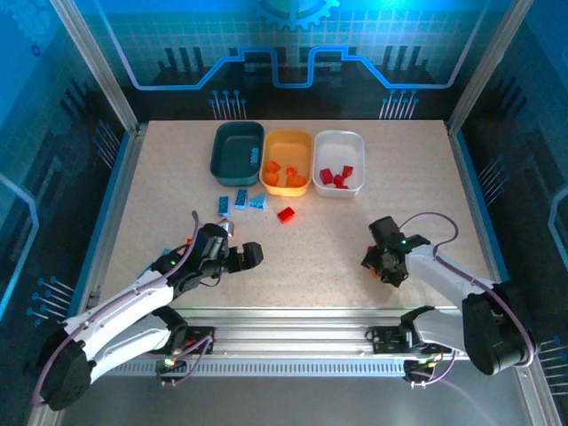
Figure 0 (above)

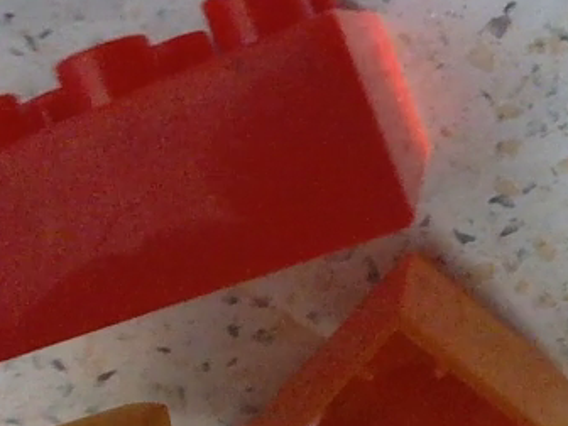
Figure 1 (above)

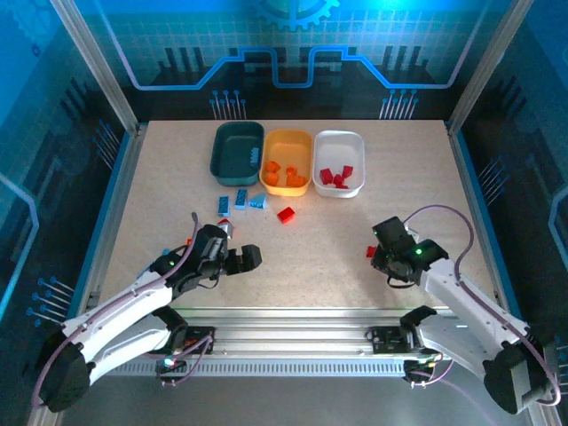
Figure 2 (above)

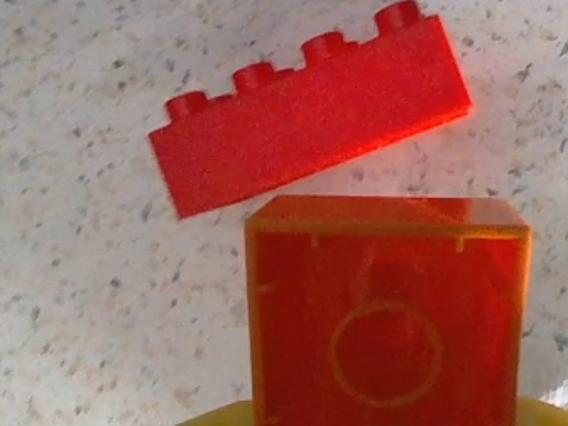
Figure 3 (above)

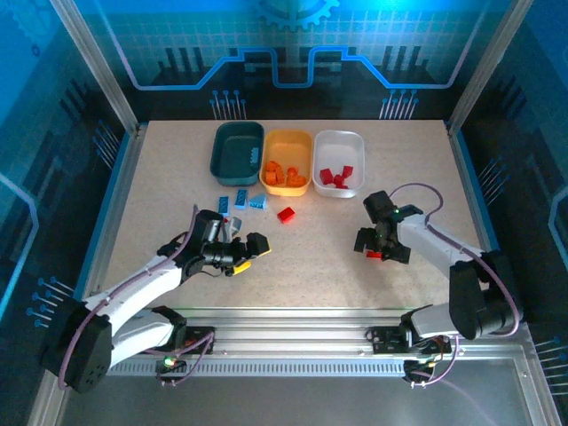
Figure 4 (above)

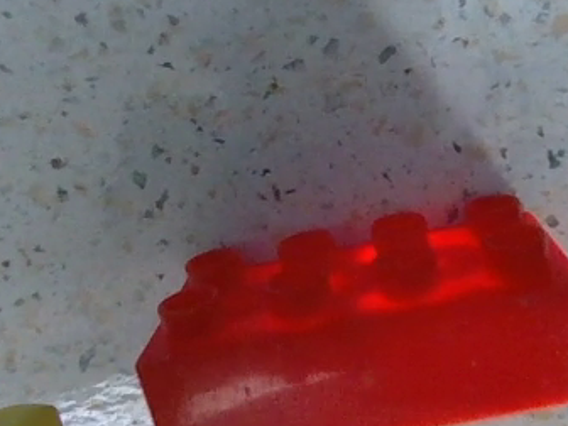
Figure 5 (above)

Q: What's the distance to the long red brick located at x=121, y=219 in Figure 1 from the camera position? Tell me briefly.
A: 2.5in from the camera.
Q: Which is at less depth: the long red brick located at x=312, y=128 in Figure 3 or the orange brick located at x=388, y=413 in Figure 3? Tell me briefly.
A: Going with the orange brick.
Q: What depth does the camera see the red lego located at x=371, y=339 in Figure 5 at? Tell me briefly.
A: 3.7in, roughly.
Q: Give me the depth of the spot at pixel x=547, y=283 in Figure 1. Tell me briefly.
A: Depth: 3.3in.
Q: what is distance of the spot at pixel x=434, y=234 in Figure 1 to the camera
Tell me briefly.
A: 3.4in, roughly.
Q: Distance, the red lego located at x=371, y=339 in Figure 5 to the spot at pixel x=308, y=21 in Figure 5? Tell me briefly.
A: 2.1in
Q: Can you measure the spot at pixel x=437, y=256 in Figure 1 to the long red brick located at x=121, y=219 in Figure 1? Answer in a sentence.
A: That's roughly 1.7in.
